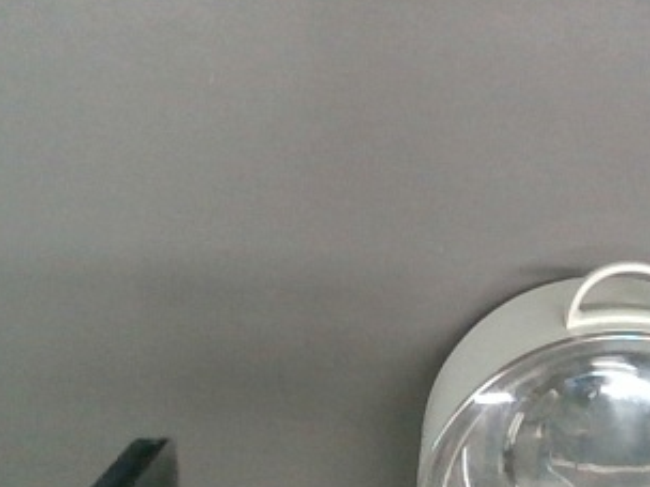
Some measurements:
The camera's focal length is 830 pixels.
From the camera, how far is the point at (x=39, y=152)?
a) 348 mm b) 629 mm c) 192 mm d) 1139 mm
b
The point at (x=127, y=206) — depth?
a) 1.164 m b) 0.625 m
b
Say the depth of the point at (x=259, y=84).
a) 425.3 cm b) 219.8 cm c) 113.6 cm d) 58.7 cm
d
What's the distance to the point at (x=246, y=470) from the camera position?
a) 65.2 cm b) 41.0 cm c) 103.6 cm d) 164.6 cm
a
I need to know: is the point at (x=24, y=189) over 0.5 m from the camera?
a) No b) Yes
b
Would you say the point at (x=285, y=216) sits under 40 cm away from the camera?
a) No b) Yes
a
